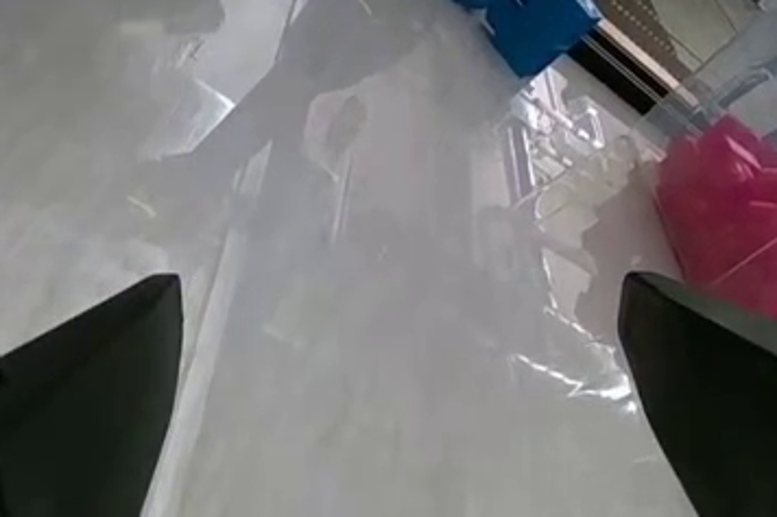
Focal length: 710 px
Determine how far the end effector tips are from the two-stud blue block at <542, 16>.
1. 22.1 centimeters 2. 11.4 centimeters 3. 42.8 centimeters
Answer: 3. 42.8 centimeters
